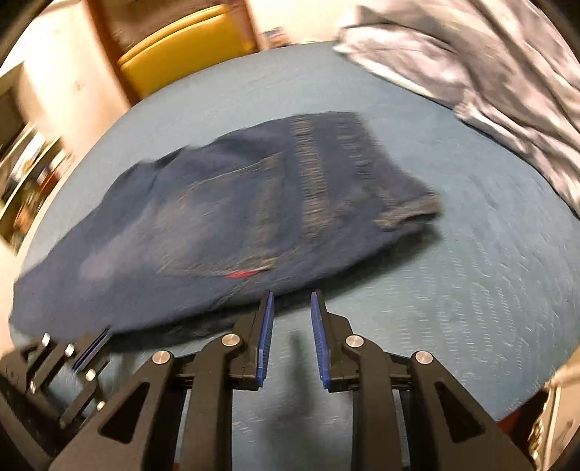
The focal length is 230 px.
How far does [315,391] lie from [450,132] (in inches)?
16.03

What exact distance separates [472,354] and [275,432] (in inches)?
6.56

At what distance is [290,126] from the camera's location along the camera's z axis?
0.838 feet

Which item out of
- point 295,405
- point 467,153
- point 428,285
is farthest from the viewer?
point 467,153

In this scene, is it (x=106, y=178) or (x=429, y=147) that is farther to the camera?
(x=106, y=178)

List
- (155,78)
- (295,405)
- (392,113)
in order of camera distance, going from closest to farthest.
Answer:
1. (295,405)
2. (392,113)
3. (155,78)

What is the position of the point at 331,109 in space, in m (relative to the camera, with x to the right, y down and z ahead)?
(0.076, -0.234, 0.370)

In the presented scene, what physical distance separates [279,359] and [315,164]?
0.596 feet

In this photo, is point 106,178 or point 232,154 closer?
point 232,154

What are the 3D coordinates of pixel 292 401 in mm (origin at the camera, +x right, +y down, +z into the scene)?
(1, 122, 135)

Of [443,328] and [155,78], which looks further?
[155,78]

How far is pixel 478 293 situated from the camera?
14.5 cm

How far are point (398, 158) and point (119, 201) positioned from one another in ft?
1.423

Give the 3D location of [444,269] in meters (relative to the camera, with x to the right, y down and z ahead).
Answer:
(0.138, 0.029, 0.167)

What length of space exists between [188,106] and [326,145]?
0.631 m

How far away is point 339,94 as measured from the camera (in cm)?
41.3

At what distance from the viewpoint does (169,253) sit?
0.215 metres

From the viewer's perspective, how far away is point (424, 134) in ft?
0.930

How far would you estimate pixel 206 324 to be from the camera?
0.177 meters

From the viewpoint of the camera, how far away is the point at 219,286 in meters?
0.166

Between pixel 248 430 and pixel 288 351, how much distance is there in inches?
3.00

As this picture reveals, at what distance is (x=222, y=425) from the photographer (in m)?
0.041

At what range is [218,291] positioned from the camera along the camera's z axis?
0.535 ft
